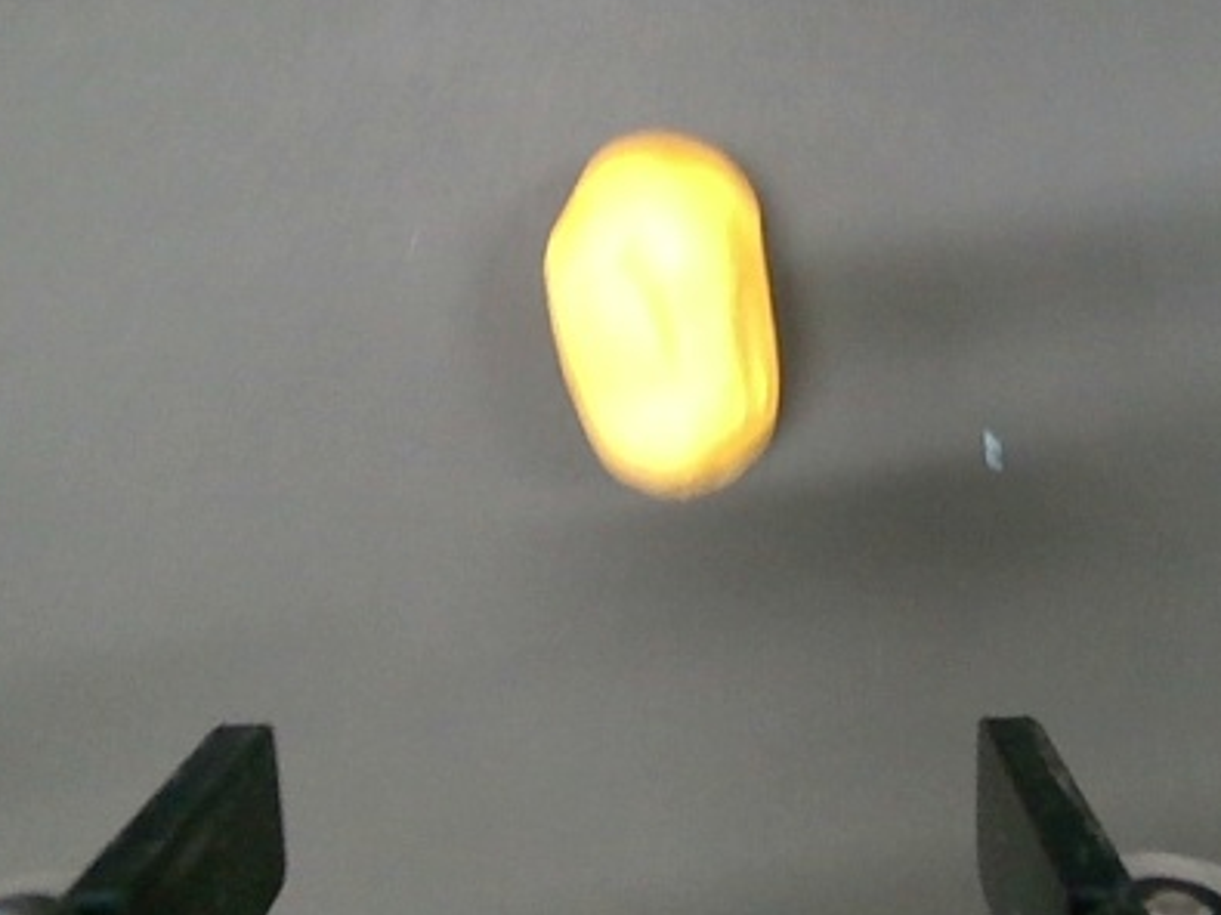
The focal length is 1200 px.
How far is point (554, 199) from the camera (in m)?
0.343
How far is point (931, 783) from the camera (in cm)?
37.6
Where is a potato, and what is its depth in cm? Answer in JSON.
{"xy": [663, 360], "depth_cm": 29.7}
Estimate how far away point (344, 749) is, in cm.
37.4
